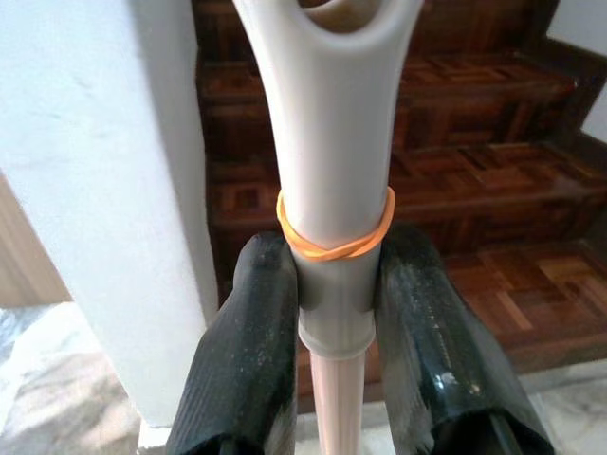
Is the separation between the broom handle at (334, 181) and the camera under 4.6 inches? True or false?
True.
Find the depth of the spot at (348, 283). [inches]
Seen from the camera, the spot at (348, 283) lies at a depth of 3.3 inches.
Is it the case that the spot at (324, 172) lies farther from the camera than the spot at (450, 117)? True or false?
False.
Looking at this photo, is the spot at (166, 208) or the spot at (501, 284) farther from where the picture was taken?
Seen from the camera, of the spot at (166, 208) and the spot at (501, 284) the further one is the spot at (501, 284).
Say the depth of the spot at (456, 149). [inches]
The range from the camera to the spot at (456, 149) is 38.7 inches.
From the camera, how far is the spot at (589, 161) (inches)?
The distance from the camera to the spot at (589, 161) is 36.0 inches.
